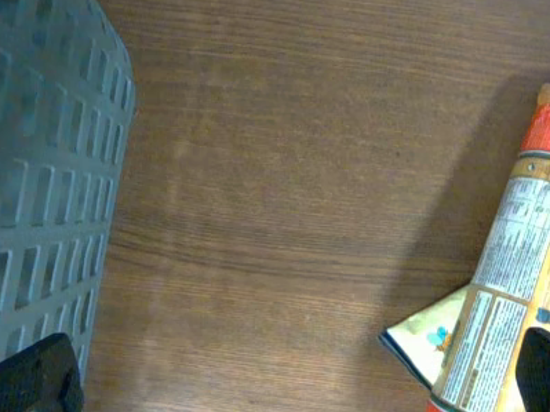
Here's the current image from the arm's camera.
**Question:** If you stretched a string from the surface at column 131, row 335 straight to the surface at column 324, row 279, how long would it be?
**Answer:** about 15.3cm

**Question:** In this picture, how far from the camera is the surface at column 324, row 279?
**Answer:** about 34.0cm

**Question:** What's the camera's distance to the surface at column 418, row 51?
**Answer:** about 34.1cm

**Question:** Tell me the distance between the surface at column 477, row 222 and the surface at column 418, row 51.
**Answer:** about 14.1cm

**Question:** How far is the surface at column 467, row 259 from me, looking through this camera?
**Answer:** about 33.4cm

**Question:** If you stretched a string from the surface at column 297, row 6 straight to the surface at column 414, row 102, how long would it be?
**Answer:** about 11.9cm

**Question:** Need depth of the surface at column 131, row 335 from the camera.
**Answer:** about 34.7cm

